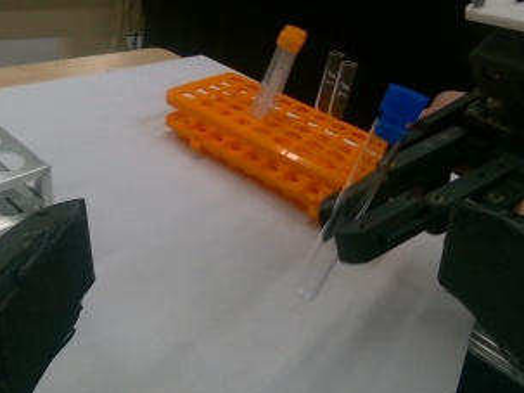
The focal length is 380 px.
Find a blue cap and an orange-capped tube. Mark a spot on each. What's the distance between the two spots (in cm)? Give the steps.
Blue cap: pixel (403, 103), depth: about 16.9 cm
Orange-capped tube: pixel (291, 38), depth: about 32.0 cm
Offset across the image: about 10.0 cm
Depth offset = 32.0 - 16.9 = 15.1 cm
Total distance = sqrt(offset across the image^2 + depth offset^2) = sqrt(10.0^2 + 15.1^2) = 18.1 cm
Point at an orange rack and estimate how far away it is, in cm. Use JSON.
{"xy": [294, 149], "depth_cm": 33.8}
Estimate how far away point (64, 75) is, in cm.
52.0
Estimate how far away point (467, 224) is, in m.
0.083
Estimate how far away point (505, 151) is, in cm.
18.2
